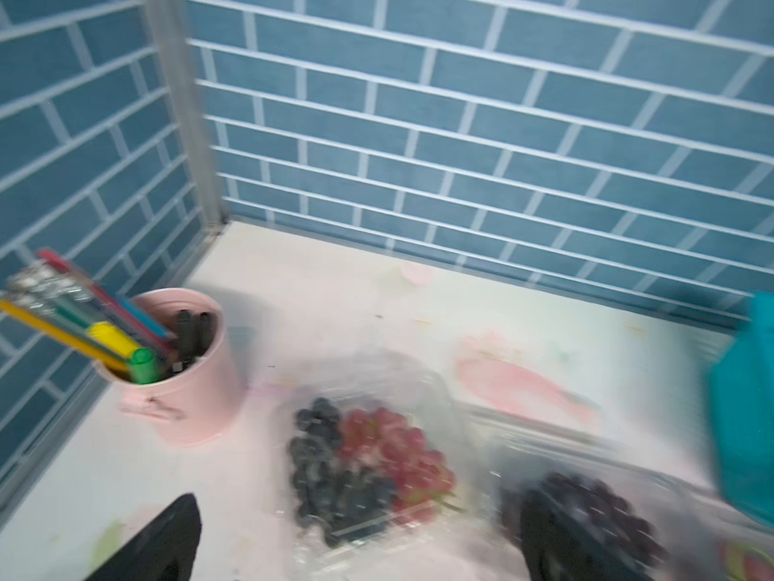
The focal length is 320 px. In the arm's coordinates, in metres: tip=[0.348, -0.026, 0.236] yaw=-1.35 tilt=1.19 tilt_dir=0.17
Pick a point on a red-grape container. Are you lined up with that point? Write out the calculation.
Red-grape container: at (338, 451)
Where the gripper would land if it went straight down: (324, 572)
Gap right in the picture ≈ 0.007 m
Gap up in the picture ≈ 0.085 m
Picture right, in the arm's axes = (cos(yaw), sin(yaw)) = (cos(-1.35), sin(-1.35)) = (0.219, -0.976)
Picture up, in the arm's axes = (-sin(yaw), cos(yaw)) = (0.976, 0.219)
Move = gap right · picture right + gap up · picture up = 0.007 · (0.219, -0.976) + 0.085 · (0.976, 0.219) = (0.084, 0.012) m
Goal = tip + move = (0.348, -0.026) + (0.084, 0.012) = (0.432, -0.014) m
Distance to move = √(0.084² + 0.012²) = 0.085 m
Lined up (within 0.02 m)? 0.085 ≥ 0.02, so no
